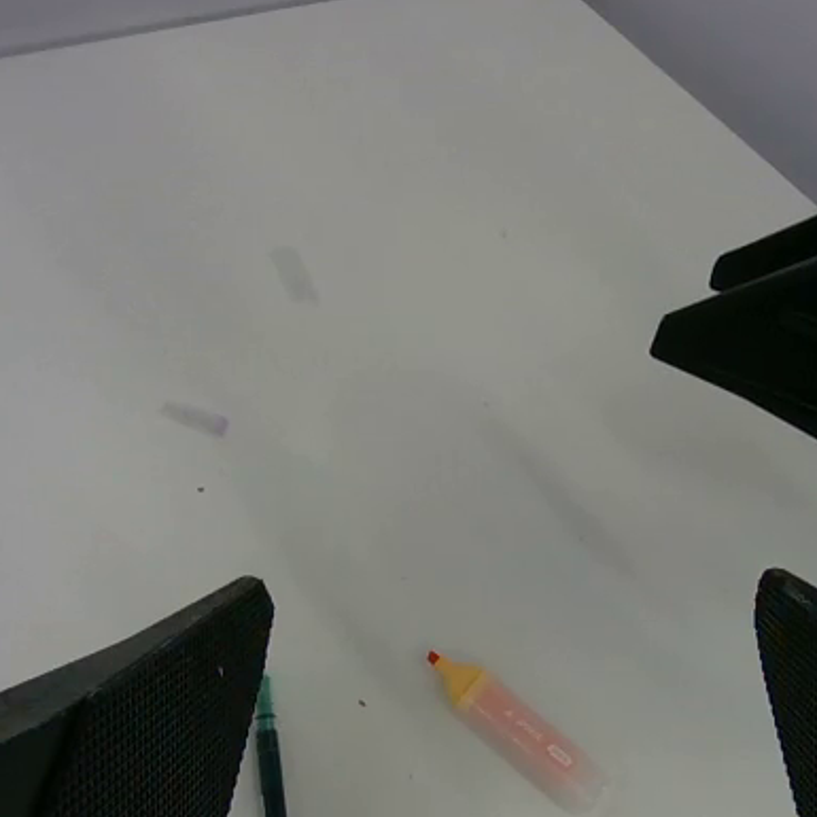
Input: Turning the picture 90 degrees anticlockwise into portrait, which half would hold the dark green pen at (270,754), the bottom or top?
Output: bottom
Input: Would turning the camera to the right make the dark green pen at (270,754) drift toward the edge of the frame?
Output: yes
